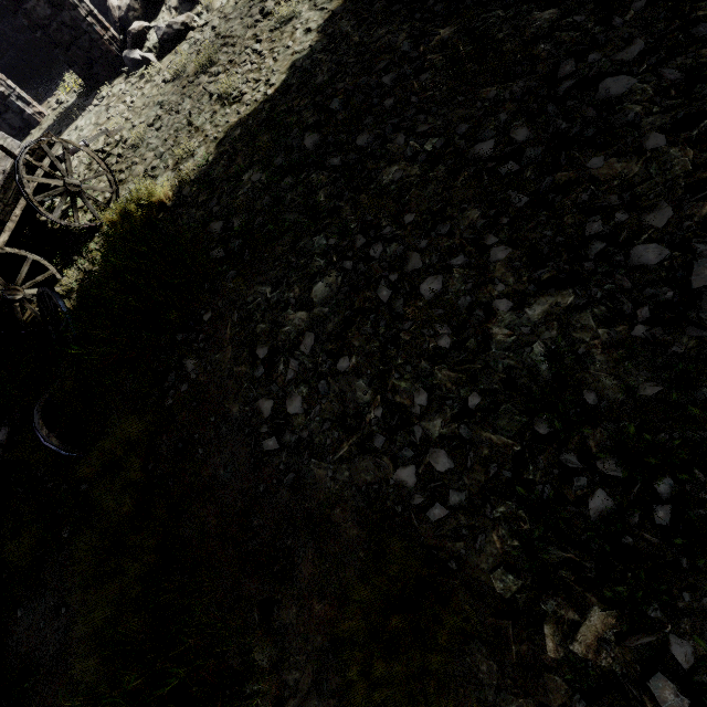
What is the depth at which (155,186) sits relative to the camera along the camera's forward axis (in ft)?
17.2

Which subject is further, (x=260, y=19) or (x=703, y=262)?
(x=260, y=19)

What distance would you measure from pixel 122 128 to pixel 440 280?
23.3 ft

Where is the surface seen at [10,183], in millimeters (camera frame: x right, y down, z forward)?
(-4738, -2342, 4883)

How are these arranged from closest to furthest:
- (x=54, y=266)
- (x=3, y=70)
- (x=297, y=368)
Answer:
(x=297, y=368)
(x=54, y=266)
(x=3, y=70)

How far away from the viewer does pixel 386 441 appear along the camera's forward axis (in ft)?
8.36

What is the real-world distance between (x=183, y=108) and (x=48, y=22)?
14.5 ft

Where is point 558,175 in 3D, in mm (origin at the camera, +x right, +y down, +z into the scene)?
(1616, -1407, 2787)

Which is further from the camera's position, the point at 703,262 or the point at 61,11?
the point at 61,11

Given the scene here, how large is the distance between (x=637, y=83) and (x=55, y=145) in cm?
713

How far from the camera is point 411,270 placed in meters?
2.99

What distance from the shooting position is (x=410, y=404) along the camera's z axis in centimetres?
258

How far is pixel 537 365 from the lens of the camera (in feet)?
7.61

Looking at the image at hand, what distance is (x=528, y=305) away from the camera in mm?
2492

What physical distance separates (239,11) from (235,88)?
107 inches

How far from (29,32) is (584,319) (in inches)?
605

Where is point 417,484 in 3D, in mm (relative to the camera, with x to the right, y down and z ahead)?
(423, 872, 2354)

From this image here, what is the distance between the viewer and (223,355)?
11.6ft

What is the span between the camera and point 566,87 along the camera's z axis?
2982mm

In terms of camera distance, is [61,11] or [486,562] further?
[61,11]

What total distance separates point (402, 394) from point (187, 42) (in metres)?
8.82

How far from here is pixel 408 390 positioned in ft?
8.61

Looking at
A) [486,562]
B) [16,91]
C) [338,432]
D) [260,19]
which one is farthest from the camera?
[16,91]
